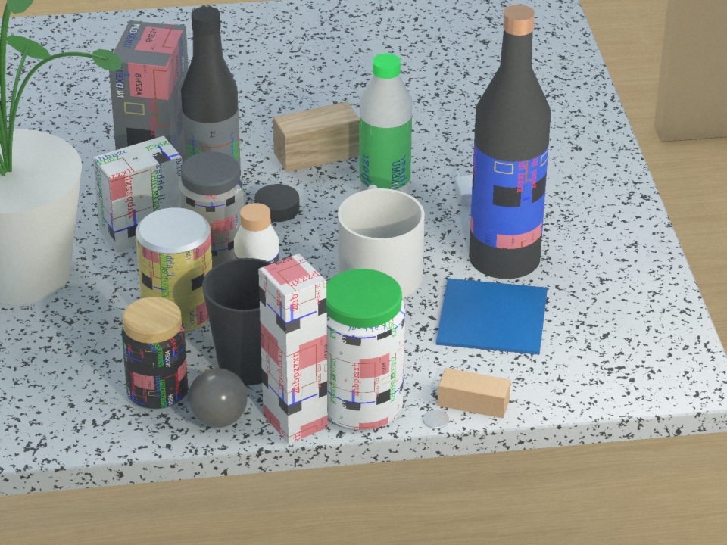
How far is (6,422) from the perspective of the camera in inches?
79.24

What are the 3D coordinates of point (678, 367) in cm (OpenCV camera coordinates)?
(31.3, 9.5, 208.2)

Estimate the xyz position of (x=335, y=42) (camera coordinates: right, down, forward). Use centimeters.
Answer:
(-3.5, -28.2, 255.8)

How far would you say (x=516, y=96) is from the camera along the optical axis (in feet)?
6.78

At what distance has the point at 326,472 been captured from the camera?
2.96m

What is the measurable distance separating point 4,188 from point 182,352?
0.26 m

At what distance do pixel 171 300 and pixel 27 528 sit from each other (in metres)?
0.89

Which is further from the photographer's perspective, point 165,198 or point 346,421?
point 165,198

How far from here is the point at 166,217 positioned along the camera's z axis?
2.09 meters

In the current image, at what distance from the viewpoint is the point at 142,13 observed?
2608mm

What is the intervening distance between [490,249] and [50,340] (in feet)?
1.51

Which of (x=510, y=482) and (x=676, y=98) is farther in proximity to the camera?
(x=676, y=98)

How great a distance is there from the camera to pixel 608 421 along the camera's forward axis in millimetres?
2021

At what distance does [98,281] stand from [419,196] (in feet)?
1.22

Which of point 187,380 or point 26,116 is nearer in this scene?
point 187,380

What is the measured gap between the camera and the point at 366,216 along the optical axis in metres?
2.20

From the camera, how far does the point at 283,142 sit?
2.32 metres
